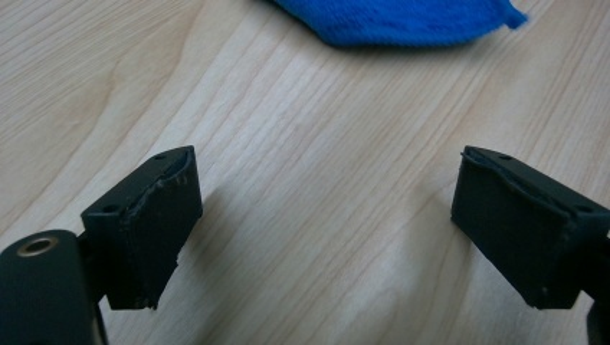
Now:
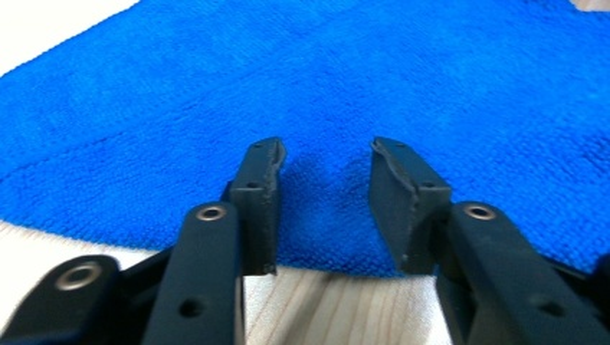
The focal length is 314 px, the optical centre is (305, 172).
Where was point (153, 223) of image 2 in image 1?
out of view
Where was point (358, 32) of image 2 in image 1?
out of view
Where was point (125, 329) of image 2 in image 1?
on the gripper
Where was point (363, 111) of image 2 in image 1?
out of view
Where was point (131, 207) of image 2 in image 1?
out of view
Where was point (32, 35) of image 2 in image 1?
out of view
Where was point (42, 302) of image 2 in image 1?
on the gripper
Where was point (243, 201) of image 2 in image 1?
on the gripper
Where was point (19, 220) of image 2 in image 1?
out of view
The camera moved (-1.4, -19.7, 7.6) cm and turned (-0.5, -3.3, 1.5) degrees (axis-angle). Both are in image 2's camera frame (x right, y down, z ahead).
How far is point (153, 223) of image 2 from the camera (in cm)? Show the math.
In image 1: out of view, so can't triangulate
Estimated depth ≈ 9.9 cm
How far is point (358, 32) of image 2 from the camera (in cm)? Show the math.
In image 1: out of view, so can't triangulate
Estimated depth ≈ 13.5 cm
